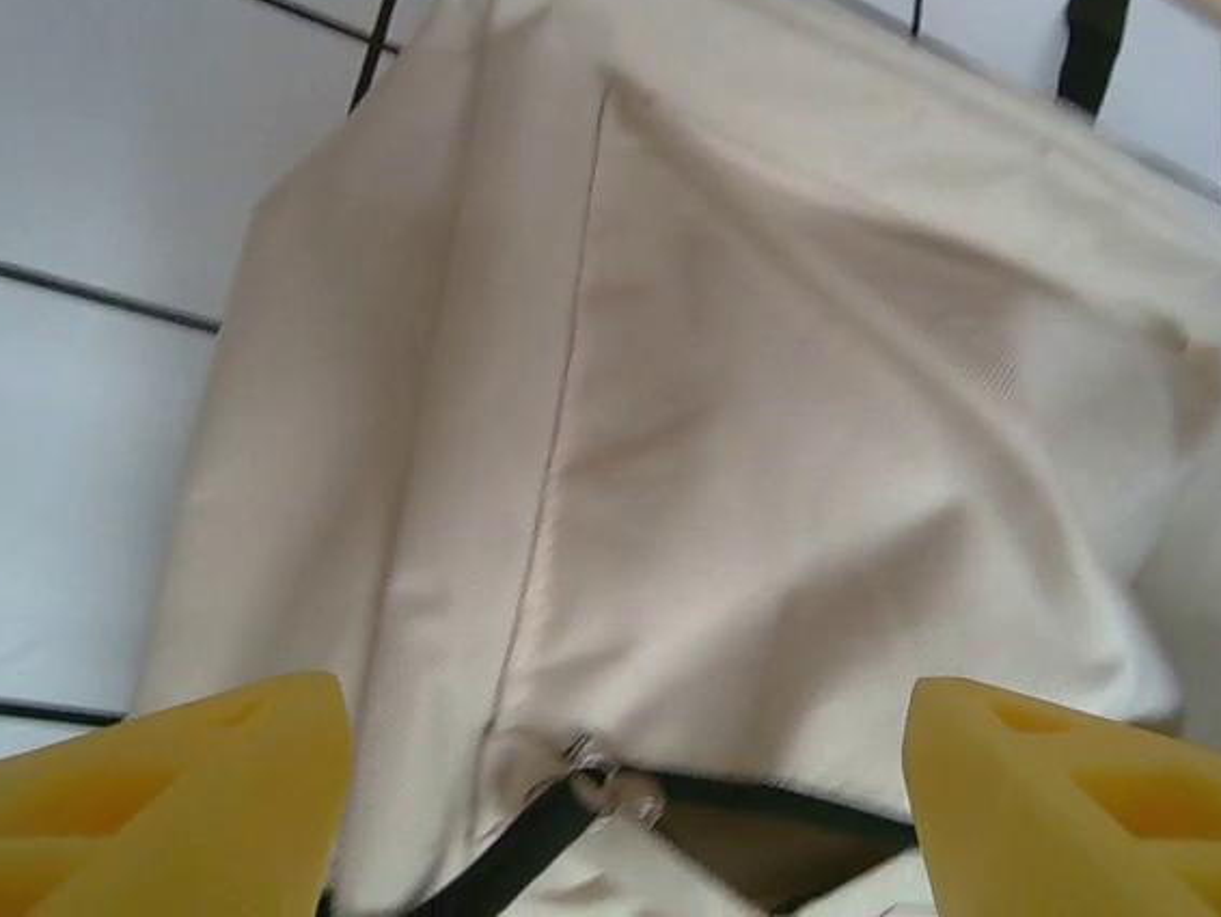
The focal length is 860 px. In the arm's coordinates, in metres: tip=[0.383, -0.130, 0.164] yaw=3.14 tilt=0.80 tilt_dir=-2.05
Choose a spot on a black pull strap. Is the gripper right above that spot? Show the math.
Black pull strap: pixel (1099, 5)
Spot straight below the gripper: (450, 665)
Offset right in the picture ≈ 0.310 m
Offset up in the picture ≈ 0.286 m
Picture right, in the arm's axes = (cos(yaw), sin(yaw)) = (cos(3.14), sin(3.14)) = (-1.000, 0.002)
Picture up, in the arm's axes = (-sin(yaw), cos(yaw)) = (-0.002, -1.000)
Move = offset right × picture right + offset up × picture up = 0.310 × (-1.000, 0.002) + 0.286 × (-0.002, -1.000) = (-0.311, -0.285) m
Goal = tip + move = (0.383, -0.130) + (-0.311, -0.285) = (0.072, -0.415) m
Distance to move = √((-0.311)² + (-0.285)²) = 0.422 m
Lined up (within 0.02 m)? 0.422 ≥ 0.02, so no
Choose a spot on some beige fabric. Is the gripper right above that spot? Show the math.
Beige fabric: pixel (710, 372)
Spot straight below the gripper: (450, 665)
Offset right in the picture ≈ 0.054 m
Offset up in the picture ≈ 0.062 m
Picture right, in the arm's axes = (cos(yaw), sin(yaw)) = (cos(3.14), sin(3.14)) = (-1.000, 0.002)
Picture up, in the arm's axes = (-sin(yaw), cos(yaw)) = (-0.002, -1.000)
Move = offset right × picture right + offset up × picture up = 0.054 × (-1.000, 0.002) + 0.062 × (-0.002, -1.000) = (-0.054, -0.062) m
Goal = tip + move = (0.383, -0.130) + (-0.054, -0.062) = (0.329, -0.192) m
Distance to move = √((-0.054)² + (-0.062)²) = 0.082 m
Lined up (within 0.02 m)? 0.082 ≥ 0.02, so no
